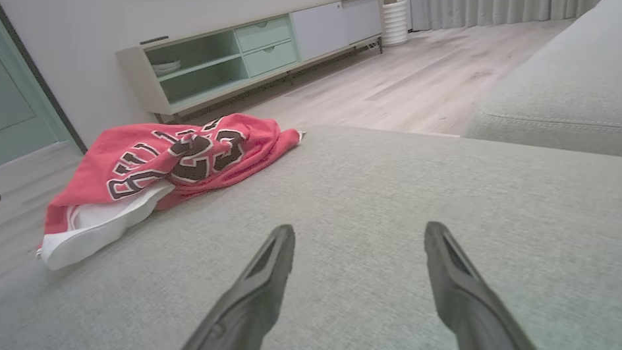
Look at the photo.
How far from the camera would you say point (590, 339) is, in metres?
Approx. 0.104 m.
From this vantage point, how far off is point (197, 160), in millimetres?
Approx. 321 mm.
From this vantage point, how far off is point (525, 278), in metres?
Approx. 0.137 m.
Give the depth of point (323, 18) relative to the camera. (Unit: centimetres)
Approx. 253.3 cm.
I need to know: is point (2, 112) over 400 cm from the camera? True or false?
False.
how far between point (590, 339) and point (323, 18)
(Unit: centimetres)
Approx. 271.7 cm.
